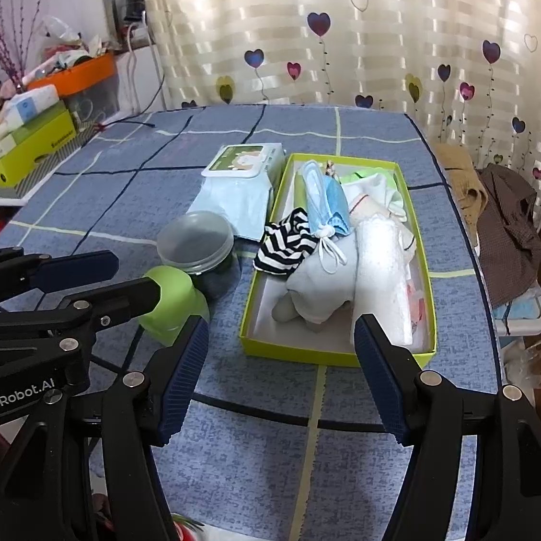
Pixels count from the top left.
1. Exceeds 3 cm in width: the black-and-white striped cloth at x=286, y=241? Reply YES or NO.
YES.
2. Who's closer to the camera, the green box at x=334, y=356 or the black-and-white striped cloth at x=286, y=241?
The green box sits closer.
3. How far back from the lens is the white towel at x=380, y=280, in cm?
Maybe 21.3 cm.
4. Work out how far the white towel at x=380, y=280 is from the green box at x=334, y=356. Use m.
I get 0.067 m.
